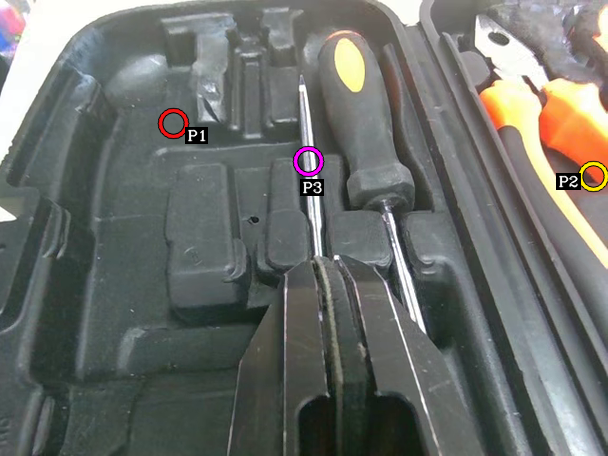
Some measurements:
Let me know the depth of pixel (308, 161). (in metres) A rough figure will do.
0.13

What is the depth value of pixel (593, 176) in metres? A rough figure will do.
0.14

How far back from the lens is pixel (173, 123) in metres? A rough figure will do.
0.17

